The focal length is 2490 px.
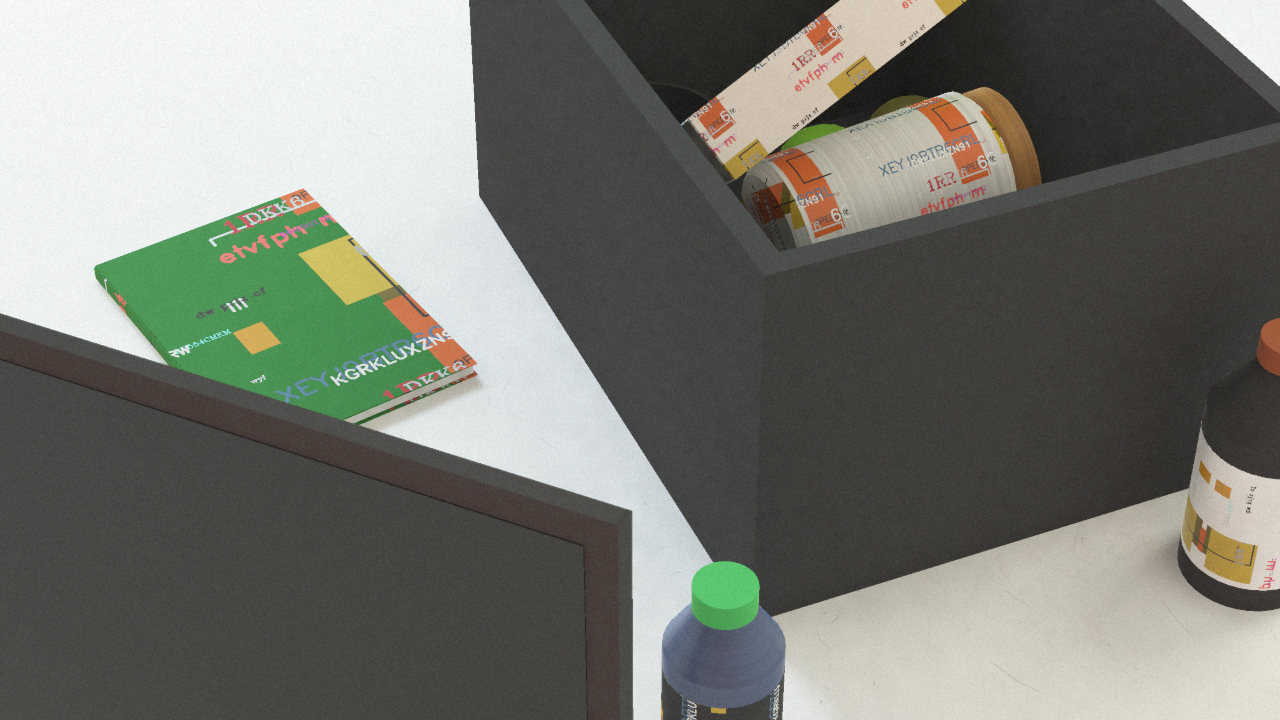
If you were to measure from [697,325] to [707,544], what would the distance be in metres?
0.134

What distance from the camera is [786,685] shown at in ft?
3.998

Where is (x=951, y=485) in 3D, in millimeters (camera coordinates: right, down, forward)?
(157, 63, 1249)

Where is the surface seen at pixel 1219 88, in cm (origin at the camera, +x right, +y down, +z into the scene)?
(29.3, -13.7, 125.7)

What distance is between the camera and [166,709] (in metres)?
0.712

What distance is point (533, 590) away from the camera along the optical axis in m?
0.611

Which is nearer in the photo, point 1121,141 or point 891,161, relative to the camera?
point 891,161

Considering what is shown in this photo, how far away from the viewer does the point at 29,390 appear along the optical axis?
651mm

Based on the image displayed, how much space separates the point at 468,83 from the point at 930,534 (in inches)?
20.72

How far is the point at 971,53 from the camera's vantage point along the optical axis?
150.2 centimetres

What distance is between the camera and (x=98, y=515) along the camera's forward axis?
26.39 inches

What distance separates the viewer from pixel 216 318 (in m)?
1.428

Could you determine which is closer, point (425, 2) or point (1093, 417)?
point (1093, 417)

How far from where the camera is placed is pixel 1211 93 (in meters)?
1.265

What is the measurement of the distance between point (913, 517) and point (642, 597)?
0.143m

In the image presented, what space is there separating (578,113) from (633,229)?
79mm

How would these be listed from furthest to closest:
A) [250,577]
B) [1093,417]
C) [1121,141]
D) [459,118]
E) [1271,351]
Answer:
[459,118]
[1121,141]
[1093,417]
[1271,351]
[250,577]
